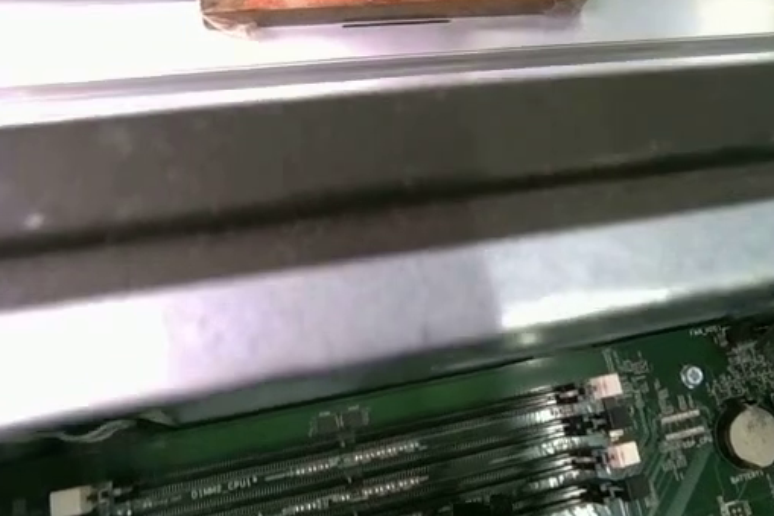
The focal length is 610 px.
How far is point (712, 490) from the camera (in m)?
0.198
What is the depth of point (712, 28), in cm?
27.4
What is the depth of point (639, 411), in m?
0.200
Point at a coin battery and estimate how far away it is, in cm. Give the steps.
Pixel: (754, 437)
Endpoints: (742, 468), (757, 404)
Apparent span = sqrt((757 - 742)^2 + (468 - 404)^2) = 66 px
True span ≈ 2.2 cm
Depth = focal length * true span / apparent span = 610 * 2.2 / 66 = 20.3 cm
